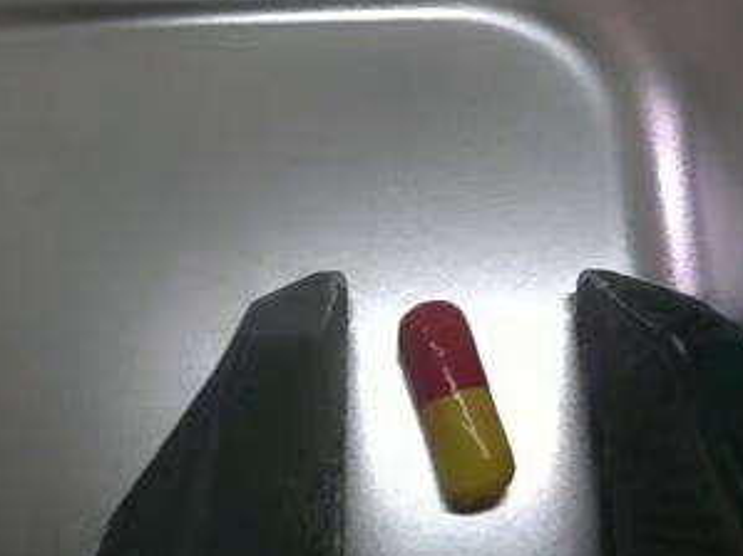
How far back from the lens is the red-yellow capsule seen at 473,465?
9.5 centimetres
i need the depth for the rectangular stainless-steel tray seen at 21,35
12.5 centimetres
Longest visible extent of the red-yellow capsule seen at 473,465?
2.1 centimetres
